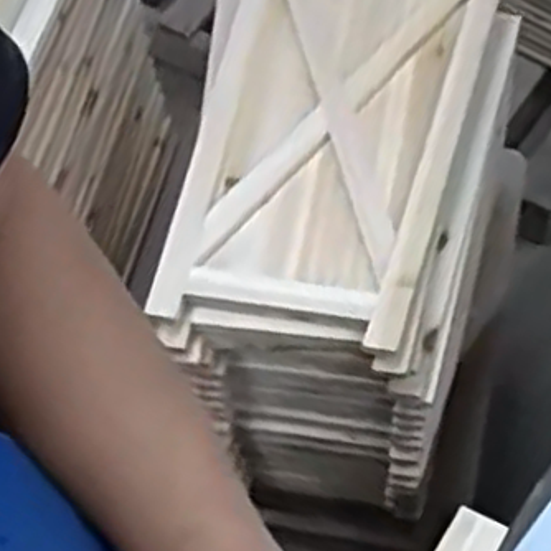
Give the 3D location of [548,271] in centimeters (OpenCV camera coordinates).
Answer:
(47.9, -0.7, 176.7)

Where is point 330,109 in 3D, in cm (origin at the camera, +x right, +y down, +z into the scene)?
(5.1, -15.1, 93.6)

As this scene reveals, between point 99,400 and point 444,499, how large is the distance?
0.717m

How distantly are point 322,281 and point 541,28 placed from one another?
1.019m

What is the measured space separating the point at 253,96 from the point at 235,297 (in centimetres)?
21.5

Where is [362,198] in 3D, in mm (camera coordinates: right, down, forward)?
(75, -65, 874)

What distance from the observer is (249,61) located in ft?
3.177

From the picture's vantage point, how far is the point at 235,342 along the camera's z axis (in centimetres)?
86.3

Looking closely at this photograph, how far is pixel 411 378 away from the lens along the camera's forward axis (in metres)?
0.817

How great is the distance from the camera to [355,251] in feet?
2.756

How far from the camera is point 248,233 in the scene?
86.5cm

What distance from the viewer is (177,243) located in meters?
0.861

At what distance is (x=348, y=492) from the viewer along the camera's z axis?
995 mm

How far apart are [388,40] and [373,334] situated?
0.343 metres

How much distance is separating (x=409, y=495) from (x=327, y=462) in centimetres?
8.4

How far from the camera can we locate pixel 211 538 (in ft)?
1.451

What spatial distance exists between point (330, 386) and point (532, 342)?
0.953 meters

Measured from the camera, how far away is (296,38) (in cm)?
99.1
